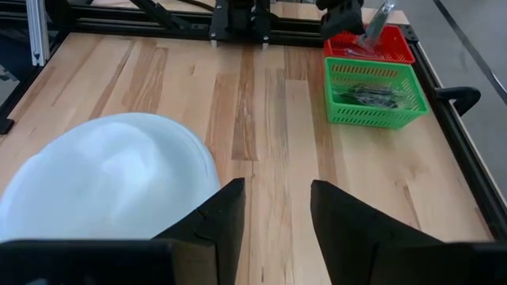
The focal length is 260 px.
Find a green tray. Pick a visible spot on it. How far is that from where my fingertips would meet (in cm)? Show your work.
Where the fingertips would meet: at (279, 187), depth ≈ 10.9 cm
Green tray: at (349, 72), depth ≈ 46.4 cm
Ahead = object depth − fingertip depth = 46.4 − 10.9 = 35.5 cm
Right of the fingertips ≈ 16.2 cm
Down from the fingertips ≈ -14.8 cm
Straight-line distance = √(ahead² + right² + down²) = √(35.5² + 16.2² + (-14.8)²) = 41.7 cm
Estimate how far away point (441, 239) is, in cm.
33.7
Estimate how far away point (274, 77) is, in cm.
49.5
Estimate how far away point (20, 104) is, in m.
0.426
